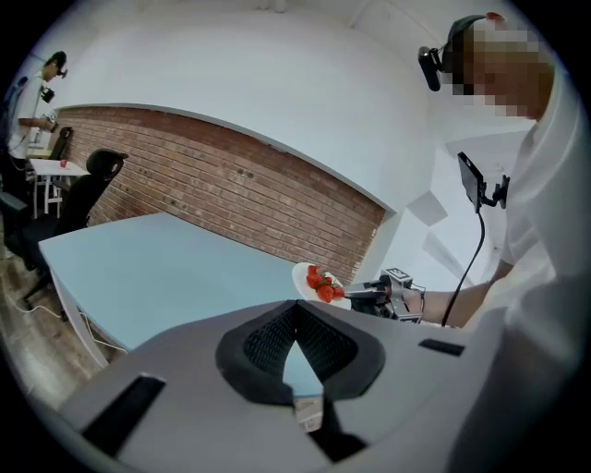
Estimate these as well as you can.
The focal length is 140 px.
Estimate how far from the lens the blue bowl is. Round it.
I can't see the blue bowl here.

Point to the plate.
(x=306, y=278)

